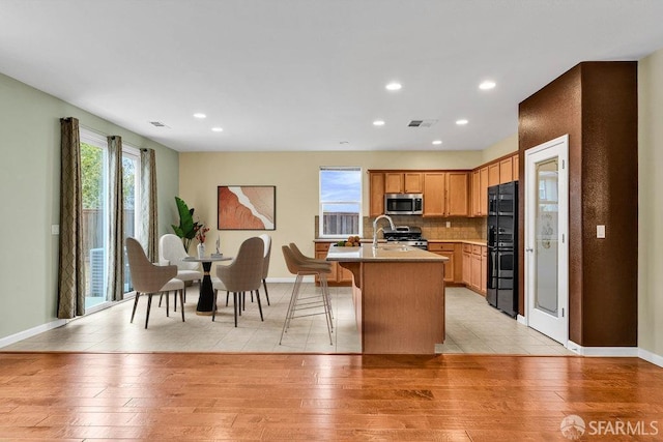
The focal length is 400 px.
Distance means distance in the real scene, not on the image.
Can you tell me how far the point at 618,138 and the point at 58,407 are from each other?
4.81 meters

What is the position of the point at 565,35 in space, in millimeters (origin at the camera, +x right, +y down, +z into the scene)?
(1786, -1417, 3047)

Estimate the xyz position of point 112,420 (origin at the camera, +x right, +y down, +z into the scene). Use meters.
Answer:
(-1.31, 1.20, 2.39)

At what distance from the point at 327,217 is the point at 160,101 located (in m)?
4.06

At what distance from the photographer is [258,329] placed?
4414 millimetres

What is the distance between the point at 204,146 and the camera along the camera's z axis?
746cm

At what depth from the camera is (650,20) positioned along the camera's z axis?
2.81 m

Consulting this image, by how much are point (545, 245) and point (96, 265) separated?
5633mm

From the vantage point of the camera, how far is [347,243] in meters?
5.15

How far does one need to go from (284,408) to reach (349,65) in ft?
9.42

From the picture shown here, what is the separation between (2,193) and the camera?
386 cm

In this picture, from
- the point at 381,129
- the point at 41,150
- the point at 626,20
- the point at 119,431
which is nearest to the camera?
the point at 119,431

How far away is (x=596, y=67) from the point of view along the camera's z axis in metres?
3.56

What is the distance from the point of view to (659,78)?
10.9ft

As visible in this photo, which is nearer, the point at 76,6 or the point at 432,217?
the point at 76,6

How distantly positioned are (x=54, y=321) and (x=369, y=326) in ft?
11.8

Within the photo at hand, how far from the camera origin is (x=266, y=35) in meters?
3.05

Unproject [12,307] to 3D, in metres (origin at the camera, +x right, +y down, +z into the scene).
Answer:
(-3.17, 0.86, 3.96)

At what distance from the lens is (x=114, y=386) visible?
9.44 ft

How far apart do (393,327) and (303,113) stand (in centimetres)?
302

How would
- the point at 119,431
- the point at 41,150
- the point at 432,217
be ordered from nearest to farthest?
the point at 119,431 < the point at 41,150 < the point at 432,217

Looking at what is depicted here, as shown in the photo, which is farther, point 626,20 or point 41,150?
point 41,150

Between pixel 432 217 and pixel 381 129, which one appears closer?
pixel 381 129
